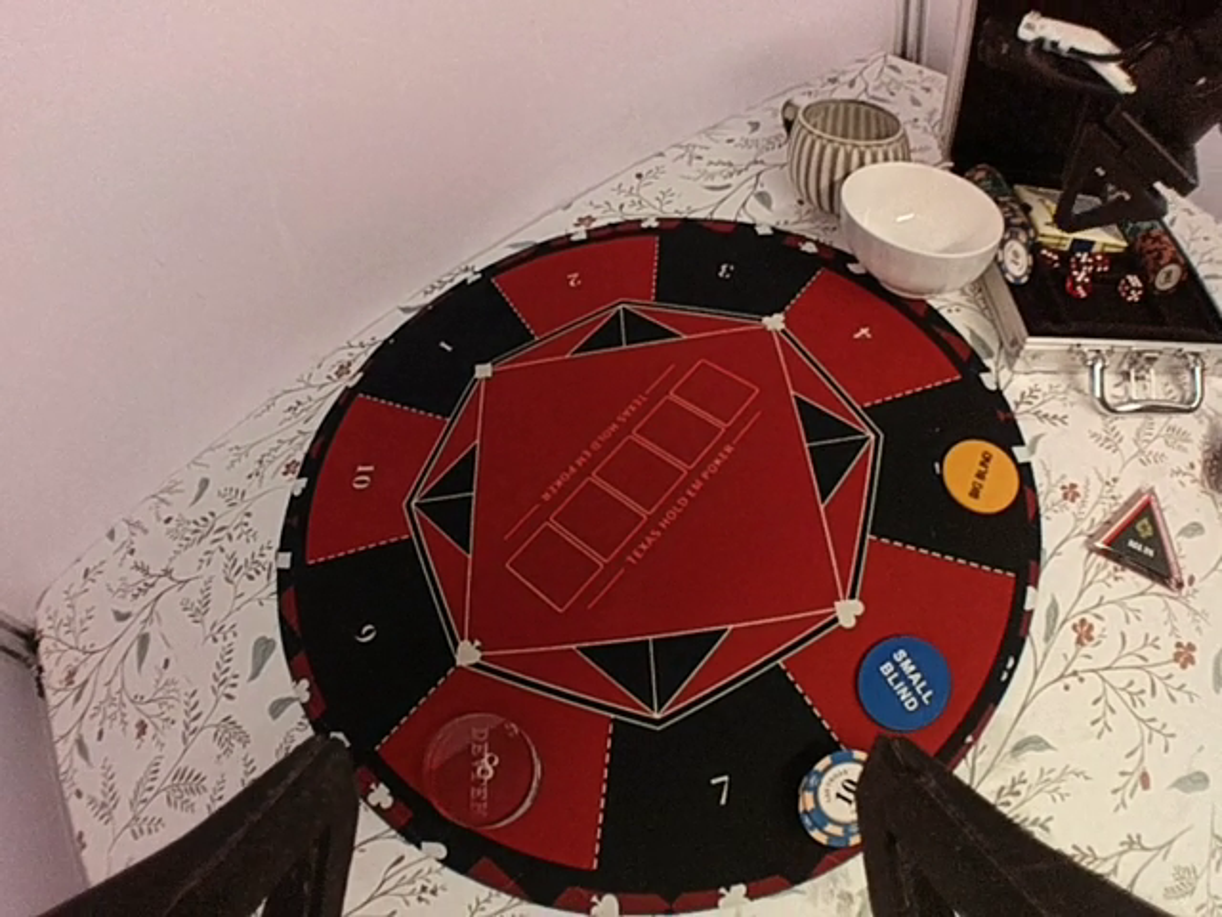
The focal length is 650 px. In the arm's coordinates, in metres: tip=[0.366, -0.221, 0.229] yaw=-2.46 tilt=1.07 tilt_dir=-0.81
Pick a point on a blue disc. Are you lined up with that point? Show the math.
Blue disc: pixel (905, 673)
Spot straight below the gripper: (680, 828)
Offset right in the image ≈ 0.116 m
Offset up in the image ≈ 0.064 m
Image right, in the arm's axes = (cos(yaw), sin(yaw)) = (cos(-2.46), sin(-2.46)) = (-0.777, -0.630)
Image up, in the arm's axes = (-sin(yaw), cos(yaw)) = (0.630, -0.777)
Move = offset right × image right + offset up × image up = 0.116 × (-0.777, -0.630) + 0.064 × (0.630, -0.777) = (-0.050, -0.123) m
New position = tip + move = (0.366, -0.221) + (-0.050, -0.123) = (0.316, -0.344) m
Length of the move = √((-0.050)² + (-0.123)²) = 0.133 m
Lined up (within 0.02 m)? 0.133 ≥ 0.02, so no
